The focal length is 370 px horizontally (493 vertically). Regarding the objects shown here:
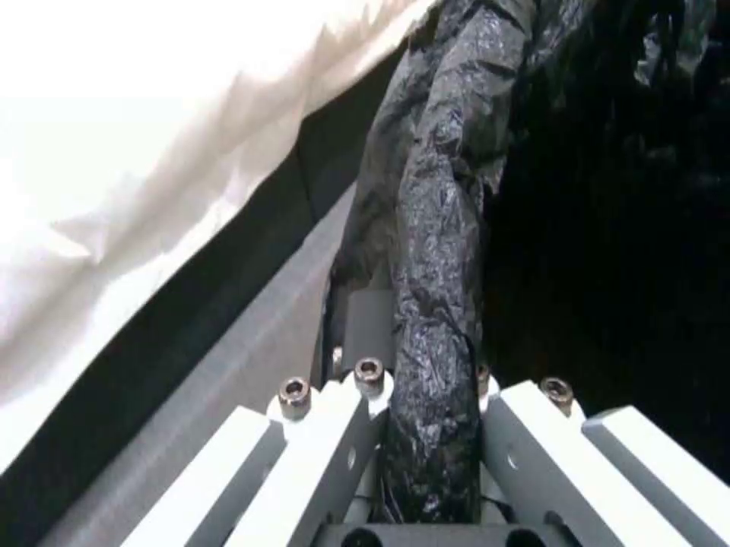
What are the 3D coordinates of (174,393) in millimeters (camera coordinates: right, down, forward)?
(-177, 81, 340)

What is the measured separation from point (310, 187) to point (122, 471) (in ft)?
0.927

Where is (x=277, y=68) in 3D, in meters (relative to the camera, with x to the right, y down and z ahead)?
(-0.074, -0.129, 0.307)

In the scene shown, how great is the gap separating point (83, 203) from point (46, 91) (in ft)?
0.149

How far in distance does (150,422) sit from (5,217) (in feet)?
0.617

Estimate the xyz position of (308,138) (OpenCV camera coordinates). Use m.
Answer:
(-0.067, -0.119, 0.429)

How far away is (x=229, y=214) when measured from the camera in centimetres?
32.3

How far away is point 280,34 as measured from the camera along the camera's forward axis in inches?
12.01

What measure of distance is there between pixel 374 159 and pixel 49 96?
6.90 inches

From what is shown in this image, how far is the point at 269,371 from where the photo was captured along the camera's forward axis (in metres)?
0.398

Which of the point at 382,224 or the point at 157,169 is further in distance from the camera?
the point at 157,169

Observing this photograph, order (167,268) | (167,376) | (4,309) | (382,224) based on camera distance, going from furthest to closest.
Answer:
(167,376)
(167,268)
(4,309)
(382,224)

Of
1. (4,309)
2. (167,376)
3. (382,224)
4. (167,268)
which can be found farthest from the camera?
(167,376)

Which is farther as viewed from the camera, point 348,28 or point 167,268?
point 348,28

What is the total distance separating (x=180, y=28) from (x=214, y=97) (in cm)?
3.7

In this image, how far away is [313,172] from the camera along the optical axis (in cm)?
44.8

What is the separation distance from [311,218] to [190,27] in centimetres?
23.1

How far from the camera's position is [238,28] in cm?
27.4

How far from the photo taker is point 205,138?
0.270m

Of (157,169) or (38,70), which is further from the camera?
(157,169)

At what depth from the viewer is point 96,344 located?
246 millimetres

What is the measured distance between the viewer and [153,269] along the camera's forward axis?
27.5cm

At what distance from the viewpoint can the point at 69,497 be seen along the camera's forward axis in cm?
28.4
